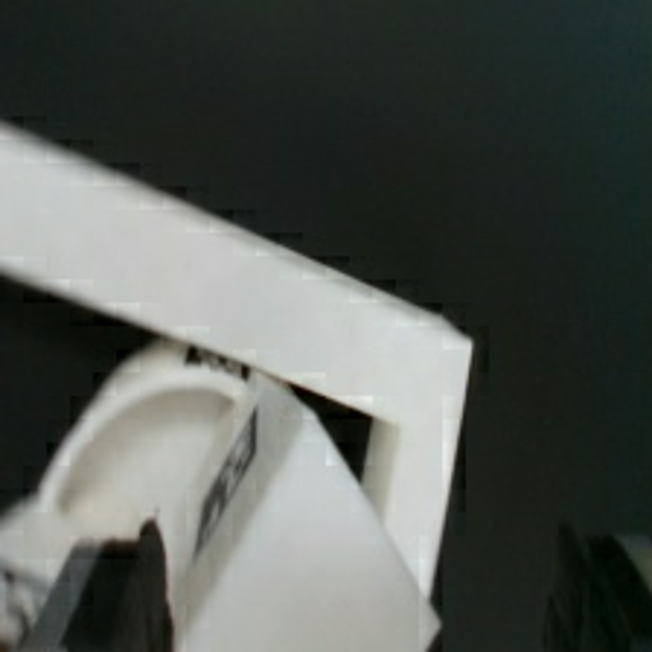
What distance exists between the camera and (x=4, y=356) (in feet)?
0.507

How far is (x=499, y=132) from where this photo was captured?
172 millimetres

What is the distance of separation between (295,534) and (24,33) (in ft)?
0.442

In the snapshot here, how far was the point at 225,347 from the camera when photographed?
135 mm

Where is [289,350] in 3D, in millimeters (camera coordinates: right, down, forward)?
(-12, 5, 138)

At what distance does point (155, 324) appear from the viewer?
0.432 ft

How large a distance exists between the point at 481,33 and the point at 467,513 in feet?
0.342

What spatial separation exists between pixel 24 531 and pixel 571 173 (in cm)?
19.6

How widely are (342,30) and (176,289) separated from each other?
7.6cm

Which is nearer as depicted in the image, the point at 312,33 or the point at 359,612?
the point at 359,612

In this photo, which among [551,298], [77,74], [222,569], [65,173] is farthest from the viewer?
[551,298]

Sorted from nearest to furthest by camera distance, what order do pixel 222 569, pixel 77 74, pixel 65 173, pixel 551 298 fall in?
pixel 222 569 → pixel 65 173 → pixel 77 74 → pixel 551 298

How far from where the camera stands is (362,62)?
6.38 inches

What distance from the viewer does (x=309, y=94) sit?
0.161 metres

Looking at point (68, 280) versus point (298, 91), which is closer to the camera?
point (68, 280)

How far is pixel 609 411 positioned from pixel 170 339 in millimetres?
173

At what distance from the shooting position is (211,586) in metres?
0.078

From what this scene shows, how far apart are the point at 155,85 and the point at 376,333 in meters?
0.086

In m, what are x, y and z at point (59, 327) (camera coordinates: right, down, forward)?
(-0.092, 0.001, 0.156)

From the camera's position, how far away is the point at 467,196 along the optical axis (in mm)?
172

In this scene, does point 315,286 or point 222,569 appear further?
point 315,286

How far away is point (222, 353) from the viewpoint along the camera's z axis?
0.444 ft

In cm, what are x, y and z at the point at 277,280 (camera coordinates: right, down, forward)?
(-1.6, -0.7, 13.5)
